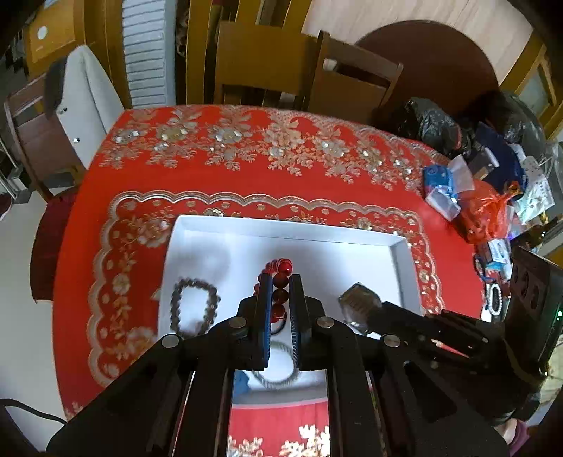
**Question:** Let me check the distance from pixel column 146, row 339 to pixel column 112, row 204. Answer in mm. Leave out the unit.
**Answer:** 196

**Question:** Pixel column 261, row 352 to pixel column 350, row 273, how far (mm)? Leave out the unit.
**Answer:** 246

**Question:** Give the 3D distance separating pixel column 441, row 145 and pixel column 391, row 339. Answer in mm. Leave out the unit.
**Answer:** 936

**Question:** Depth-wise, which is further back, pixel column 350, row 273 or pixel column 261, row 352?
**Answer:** pixel column 350, row 273

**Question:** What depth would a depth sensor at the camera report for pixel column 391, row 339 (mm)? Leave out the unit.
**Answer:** 64

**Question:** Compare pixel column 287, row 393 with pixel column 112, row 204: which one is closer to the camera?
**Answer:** pixel column 287, row 393

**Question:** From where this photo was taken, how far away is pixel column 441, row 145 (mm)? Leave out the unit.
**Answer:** 649

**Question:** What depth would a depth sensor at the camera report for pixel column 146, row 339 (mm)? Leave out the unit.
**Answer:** 191

